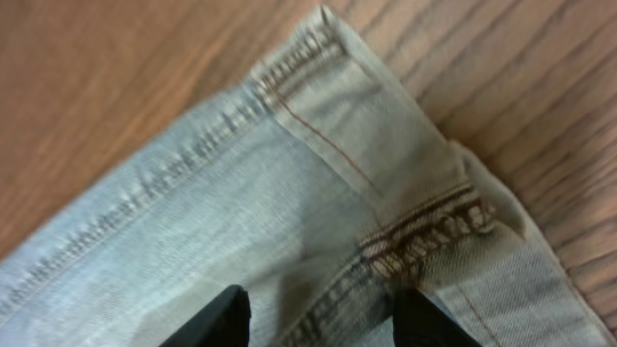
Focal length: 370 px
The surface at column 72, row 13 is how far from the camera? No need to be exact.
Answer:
Looks like 6in.
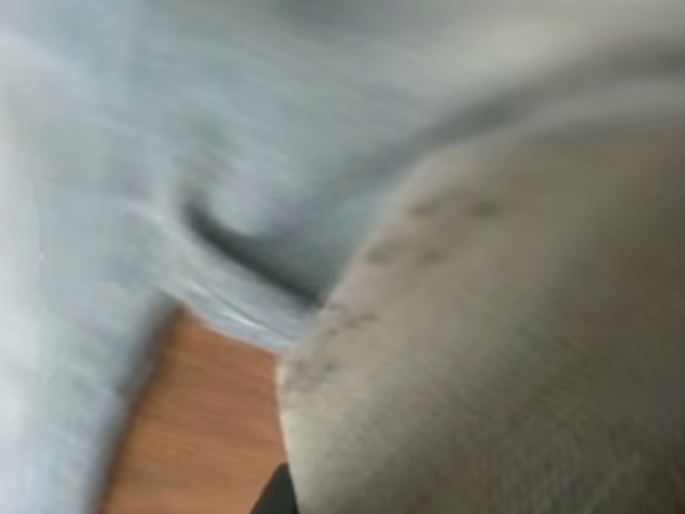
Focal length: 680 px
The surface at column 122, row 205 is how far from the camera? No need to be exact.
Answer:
Looks like 9in.
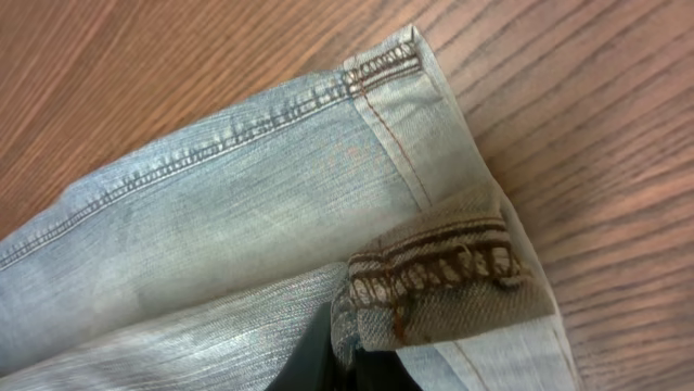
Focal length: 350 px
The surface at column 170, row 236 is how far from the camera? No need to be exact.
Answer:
Looks like 8in.
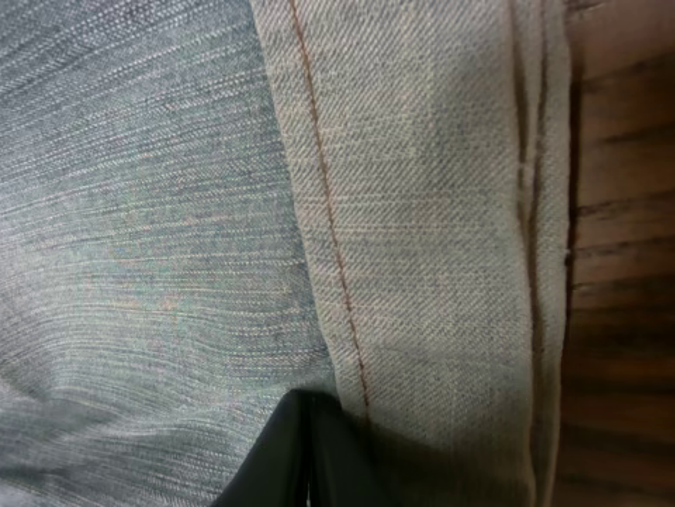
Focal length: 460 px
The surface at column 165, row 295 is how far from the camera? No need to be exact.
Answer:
Looks like 4in.
